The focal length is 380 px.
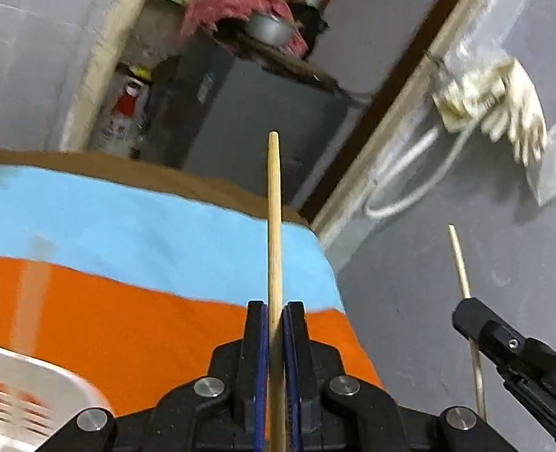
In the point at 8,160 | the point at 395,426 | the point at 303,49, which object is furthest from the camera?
the point at 303,49

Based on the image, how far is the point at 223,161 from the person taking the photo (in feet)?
4.036

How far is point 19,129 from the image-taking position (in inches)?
23.50

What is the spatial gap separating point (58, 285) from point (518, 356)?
1.096ft

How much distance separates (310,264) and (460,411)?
0.457 meters

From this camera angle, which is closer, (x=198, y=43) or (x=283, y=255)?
(x=283, y=255)

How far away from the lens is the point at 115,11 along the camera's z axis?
0.541m

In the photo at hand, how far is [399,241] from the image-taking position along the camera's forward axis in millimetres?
996

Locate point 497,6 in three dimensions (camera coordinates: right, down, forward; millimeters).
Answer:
(574, -567, 735)

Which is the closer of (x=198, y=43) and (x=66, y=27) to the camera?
(x=66, y=27)

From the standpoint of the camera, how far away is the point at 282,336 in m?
0.111

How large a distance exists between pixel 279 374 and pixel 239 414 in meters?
0.036

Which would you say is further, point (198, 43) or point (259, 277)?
point (198, 43)

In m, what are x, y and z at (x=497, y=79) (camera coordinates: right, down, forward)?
(0.496, -0.327, 0.696)

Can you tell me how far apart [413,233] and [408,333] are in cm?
26.2

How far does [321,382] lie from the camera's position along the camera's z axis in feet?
0.265

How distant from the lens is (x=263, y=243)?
0.498m

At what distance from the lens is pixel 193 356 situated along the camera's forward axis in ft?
1.043

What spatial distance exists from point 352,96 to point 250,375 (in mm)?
1369

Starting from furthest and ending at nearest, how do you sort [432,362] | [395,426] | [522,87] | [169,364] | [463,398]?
1. [432,362]
2. [463,398]
3. [522,87]
4. [169,364]
5. [395,426]

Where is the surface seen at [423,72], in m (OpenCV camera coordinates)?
(0.372, -0.390, 0.855)

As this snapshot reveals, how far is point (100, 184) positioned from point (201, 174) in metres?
0.839

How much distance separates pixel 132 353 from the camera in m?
0.283
